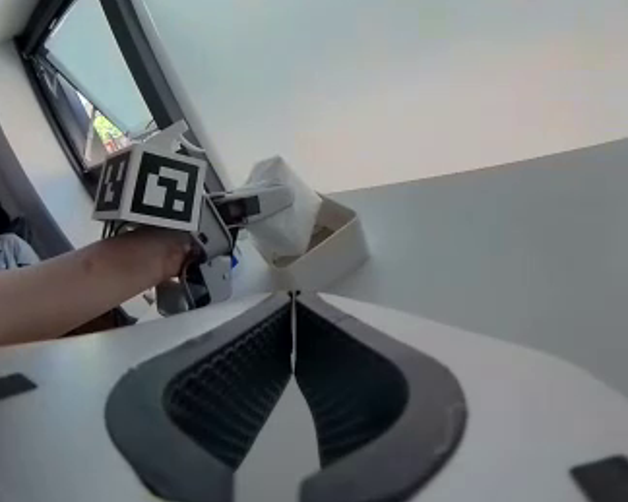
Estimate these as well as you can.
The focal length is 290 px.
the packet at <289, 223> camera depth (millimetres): 356
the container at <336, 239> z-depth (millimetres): 362
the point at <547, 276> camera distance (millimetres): 270
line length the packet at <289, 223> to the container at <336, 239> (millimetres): 59
